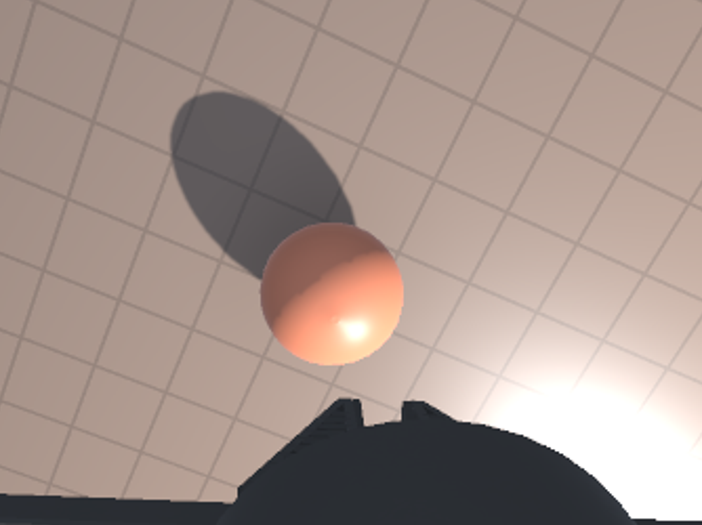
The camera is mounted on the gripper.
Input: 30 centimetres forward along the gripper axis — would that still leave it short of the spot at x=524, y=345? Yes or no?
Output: no
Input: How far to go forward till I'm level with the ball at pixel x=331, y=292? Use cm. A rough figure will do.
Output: around 9 centimetres
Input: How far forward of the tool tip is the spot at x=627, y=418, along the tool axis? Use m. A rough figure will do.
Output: around 0.15 metres
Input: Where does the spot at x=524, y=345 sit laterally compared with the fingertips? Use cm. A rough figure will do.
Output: 8 centimetres to the right
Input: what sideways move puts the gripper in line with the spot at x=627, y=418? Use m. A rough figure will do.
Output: 0.14 metres to the right
